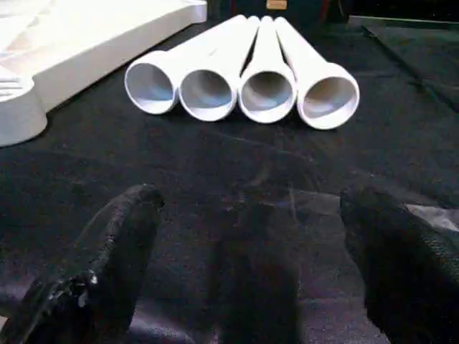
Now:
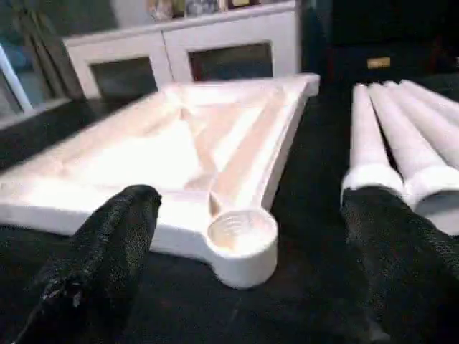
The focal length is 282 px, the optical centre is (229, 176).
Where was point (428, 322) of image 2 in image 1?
on the gripper
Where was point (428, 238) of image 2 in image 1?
on the gripper
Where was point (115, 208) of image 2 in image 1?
on the gripper
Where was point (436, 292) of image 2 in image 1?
on the gripper
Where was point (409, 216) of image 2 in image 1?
on the gripper
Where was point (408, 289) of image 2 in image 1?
on the gripper
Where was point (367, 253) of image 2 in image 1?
on the gripper
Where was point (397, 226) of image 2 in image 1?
on the gripper
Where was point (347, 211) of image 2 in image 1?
on the gripper
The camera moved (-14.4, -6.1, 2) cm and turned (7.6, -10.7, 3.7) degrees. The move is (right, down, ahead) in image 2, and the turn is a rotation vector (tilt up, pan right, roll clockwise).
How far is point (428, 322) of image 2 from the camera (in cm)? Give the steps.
In image 1: it moves with the camera, so can't triangulate
Depth ≈ 6.3 cm
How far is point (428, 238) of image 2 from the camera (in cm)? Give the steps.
In image 1: it moves with the camera, so can't triangulate
Depth ≈ 6.5 cm
